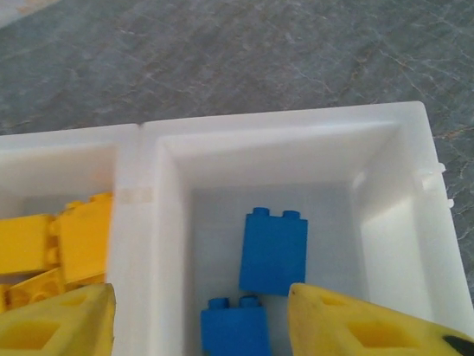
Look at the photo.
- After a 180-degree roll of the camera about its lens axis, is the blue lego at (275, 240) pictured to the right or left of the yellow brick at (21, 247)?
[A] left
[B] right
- A
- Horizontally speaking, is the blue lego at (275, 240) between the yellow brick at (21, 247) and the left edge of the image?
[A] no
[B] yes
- A
